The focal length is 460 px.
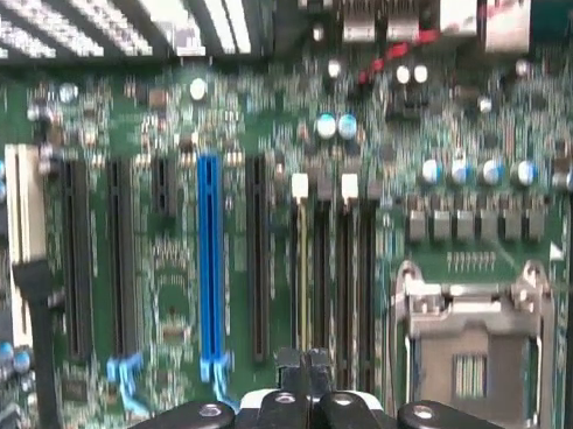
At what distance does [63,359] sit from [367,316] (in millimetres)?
142

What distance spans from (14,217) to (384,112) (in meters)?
0.167

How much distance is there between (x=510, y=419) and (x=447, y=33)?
6.72 inches

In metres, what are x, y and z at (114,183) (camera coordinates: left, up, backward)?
(0.075, 0.013, -0.198)

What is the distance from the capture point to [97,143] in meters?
0.204

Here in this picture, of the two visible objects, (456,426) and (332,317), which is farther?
(332,317)

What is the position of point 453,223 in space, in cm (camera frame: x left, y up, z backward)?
(-7.3, -0.4, -20.5)

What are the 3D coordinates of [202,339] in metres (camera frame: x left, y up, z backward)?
(0.037, -0.056, -0.202)

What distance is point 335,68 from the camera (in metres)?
0.193

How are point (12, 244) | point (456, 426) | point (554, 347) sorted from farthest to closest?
point (554, 347), point (12, 244), point (456, 426)

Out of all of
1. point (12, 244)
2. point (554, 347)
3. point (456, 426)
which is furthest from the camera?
point (554, 347)

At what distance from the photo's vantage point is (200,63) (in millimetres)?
203

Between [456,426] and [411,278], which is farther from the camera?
[411,278]

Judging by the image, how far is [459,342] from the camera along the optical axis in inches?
8.17

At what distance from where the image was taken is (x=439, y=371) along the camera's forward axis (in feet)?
0.683

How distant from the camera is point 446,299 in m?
0.207

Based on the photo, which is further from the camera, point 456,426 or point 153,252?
point 153,252

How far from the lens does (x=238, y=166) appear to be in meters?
0.206

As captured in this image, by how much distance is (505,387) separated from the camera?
0.209 m

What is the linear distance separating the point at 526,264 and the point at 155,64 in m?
0.189

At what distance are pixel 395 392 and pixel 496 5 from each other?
0.545ft

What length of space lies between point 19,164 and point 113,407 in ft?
0.387

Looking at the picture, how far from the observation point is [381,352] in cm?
20.8
